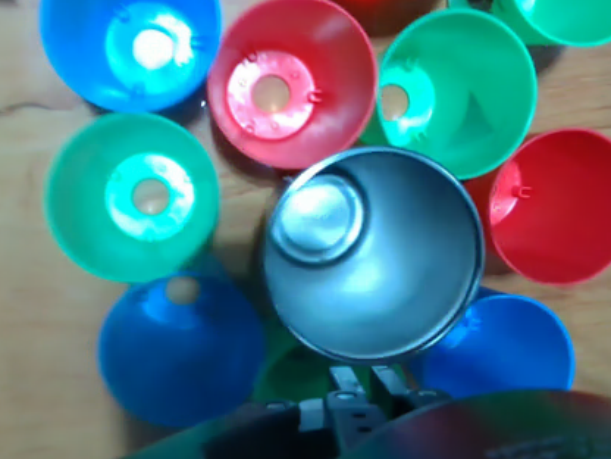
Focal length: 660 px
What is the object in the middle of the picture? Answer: A shiny metal cup
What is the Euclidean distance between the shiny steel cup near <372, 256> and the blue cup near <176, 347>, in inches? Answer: 4.9
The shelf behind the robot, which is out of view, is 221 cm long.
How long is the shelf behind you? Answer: 221 cm
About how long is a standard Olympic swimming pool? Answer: A standard Olympic swimming pool is 50 metres long.
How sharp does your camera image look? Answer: The image is a little soft and blurry, without much fine detail.
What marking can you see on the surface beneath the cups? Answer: The surface has a light brown wood grain pattern.
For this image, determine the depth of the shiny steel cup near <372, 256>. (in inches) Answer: 15.2
